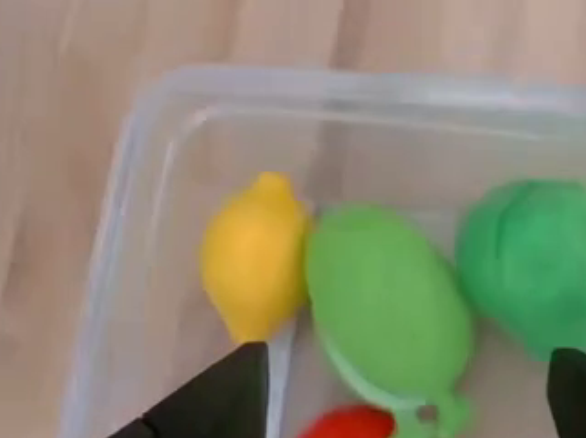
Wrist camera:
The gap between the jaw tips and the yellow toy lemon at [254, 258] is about 0.100 m.
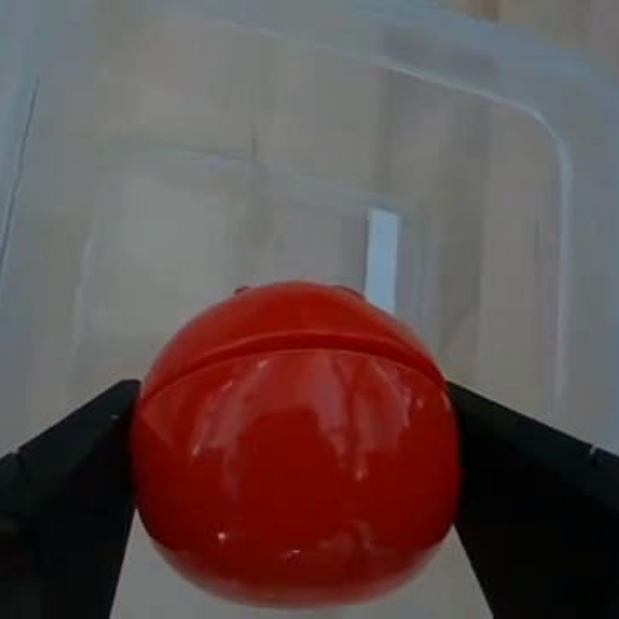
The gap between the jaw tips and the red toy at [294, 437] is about 0.028 m.
